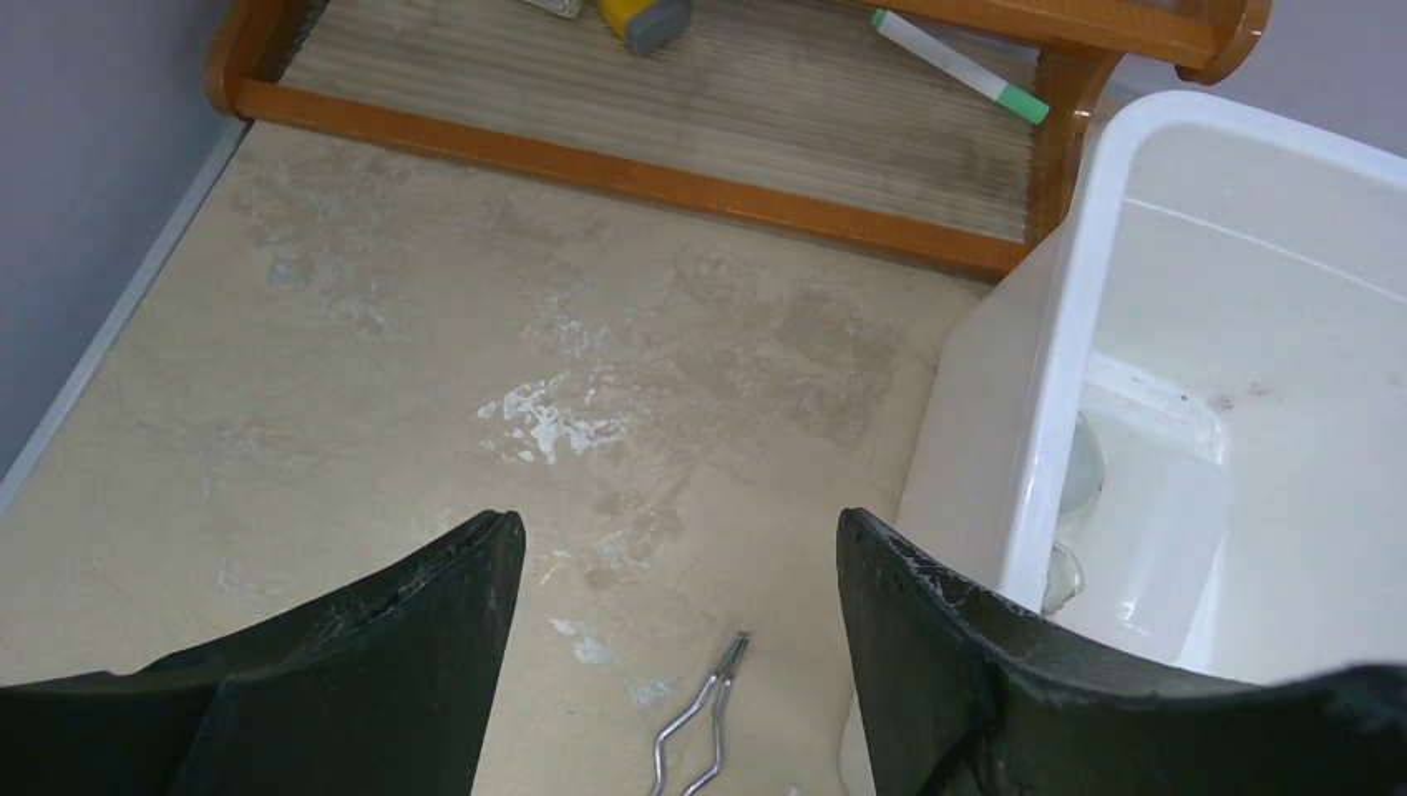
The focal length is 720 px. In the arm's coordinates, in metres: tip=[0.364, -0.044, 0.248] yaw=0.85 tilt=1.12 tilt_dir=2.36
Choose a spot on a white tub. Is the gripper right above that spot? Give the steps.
White tub: pixel (1193, 322)
Going straight down, the gripper lands at: (641, 573)
Offset right in the image ≈ 0.282 m
Offset up in the image ≈ 0.128 m
Image right, in the arm's axes = (cos(yaw), sin(yaw)) = (cos(0.85), sin(0.85)) = (0.660, 0.751)
Image up, in the arm's axes = (-sin(yaw), cos(yaw)) = (-0.751, 0.660)
Move = offset right × image right + offset up × image up = 0.282 × (0.660, 0.751) + 0.128 × (-0.751, 0.660) = (0.090, 0.296) m
Target = tip + move = (0.364, -0.044) + (0.090, 0.296) = (0.454, 0.252) m
Length of the move = √(0.090² + 0.296²) = 0.309 m
Lined up (within 0.02 m)? 0.309 ≥ 0.02, so no
